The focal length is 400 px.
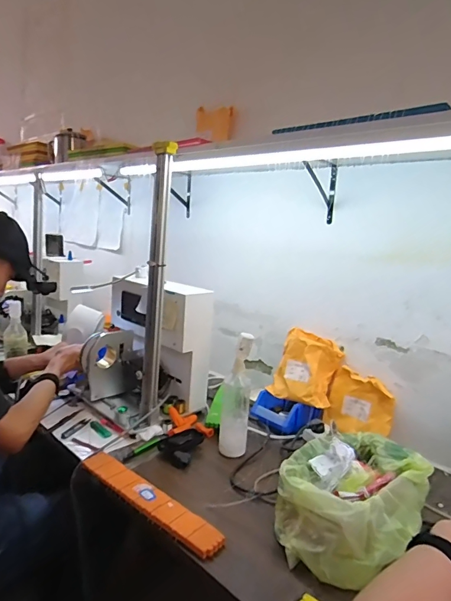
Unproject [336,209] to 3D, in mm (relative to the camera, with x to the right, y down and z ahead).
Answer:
(293, -241, 1047)

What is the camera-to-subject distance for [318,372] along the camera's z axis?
3.402 ft

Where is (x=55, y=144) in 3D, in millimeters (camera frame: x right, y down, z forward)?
(-673, -620, 1586)

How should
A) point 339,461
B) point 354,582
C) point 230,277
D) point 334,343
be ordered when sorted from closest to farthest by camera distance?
point 354,582 < point 339,461 < point 334,343 < point 230,277

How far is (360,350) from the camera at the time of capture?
1.027 metres

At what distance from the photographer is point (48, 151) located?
5.429 ft

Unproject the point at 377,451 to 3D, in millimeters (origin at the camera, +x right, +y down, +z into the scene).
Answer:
(288, 285, 775)

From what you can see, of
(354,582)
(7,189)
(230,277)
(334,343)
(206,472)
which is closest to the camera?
(354,582)

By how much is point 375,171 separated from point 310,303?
401 millimetres

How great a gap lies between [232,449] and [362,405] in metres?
0.337

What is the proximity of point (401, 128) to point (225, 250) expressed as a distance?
2.467 feet

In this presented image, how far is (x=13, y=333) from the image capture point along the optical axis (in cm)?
138.8

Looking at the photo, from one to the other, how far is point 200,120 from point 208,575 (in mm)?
1239

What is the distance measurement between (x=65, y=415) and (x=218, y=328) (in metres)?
0.534

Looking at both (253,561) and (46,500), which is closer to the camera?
(253,561)

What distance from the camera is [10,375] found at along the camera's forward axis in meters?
1.089

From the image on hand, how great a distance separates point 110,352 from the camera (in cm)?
110.1

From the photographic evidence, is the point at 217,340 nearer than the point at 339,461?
No

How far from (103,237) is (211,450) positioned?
128.0 centimetres

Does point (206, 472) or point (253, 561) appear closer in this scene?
point (253, 561)

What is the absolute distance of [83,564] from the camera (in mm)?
949

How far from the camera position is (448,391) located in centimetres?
89.2

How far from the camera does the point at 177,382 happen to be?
3.578 ft
